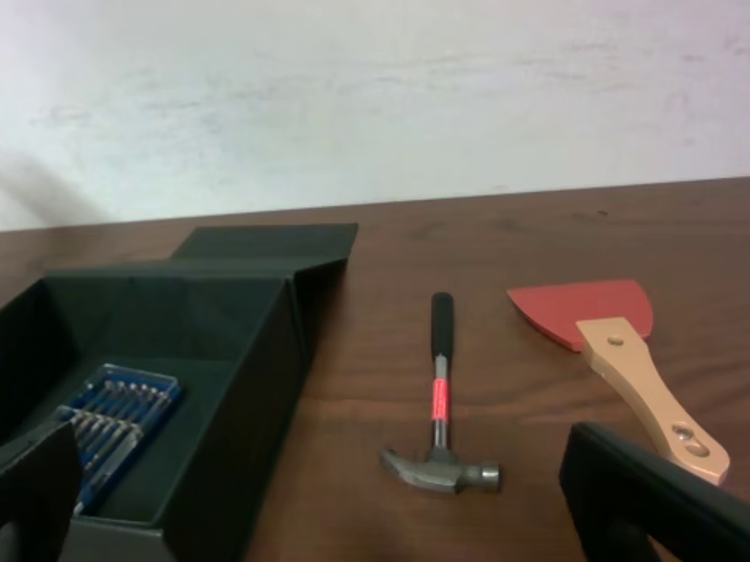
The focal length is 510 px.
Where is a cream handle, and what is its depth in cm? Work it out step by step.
Position in the image: (614, 352)
Endpoints: (590, 320), (720, 482)
Span in the image = sqrt((720 - 590)^2 + (482 - 320)^2) = 208 px
Physical span ≈ 12.6 cm
Depth = focal length * physical span / span in the image = 510 * 12.6 / 208 = 30.9 cm
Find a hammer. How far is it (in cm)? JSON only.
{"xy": [441, 475], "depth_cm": 26.8}
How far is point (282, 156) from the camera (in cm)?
59.8
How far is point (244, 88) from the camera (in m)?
0.559
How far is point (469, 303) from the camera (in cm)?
41.4
